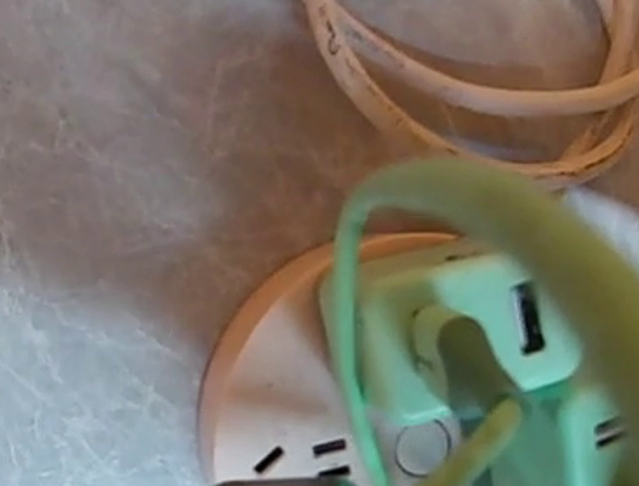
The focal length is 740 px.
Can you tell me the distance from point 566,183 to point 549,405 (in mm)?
100

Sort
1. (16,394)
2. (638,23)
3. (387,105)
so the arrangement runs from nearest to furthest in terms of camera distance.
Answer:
1. (16,394)
2. (387,105)
3. (638,23)

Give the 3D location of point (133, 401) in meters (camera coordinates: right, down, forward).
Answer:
(-0.047, 0.039, 0.177)

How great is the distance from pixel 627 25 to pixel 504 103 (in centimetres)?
6.3

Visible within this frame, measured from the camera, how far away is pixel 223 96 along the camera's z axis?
18.5cm

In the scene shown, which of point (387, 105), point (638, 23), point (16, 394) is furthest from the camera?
point (638, 23)

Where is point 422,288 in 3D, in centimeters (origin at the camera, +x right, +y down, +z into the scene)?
(1.8, 0.8, 12.9)

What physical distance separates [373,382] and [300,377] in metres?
0.033

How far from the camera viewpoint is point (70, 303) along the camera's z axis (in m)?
0.174

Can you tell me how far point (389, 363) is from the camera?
0.141 m

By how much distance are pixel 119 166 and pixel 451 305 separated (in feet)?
0.312

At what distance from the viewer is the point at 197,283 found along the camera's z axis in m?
0.183

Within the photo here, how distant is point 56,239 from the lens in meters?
0.174

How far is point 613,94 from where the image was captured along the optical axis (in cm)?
21.0

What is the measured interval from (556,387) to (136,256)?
10.5 centimetres

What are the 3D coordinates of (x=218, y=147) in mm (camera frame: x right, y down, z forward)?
(-25, -24, 185)

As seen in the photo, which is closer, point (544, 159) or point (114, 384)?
point (114, 384)

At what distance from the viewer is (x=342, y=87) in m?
0.193

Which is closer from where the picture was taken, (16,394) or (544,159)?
(16,394)

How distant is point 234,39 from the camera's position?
0.186 meters

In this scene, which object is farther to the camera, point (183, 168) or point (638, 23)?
point (638, 23)

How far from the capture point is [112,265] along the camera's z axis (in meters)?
0.177

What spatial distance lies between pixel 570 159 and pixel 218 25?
0.356 feet
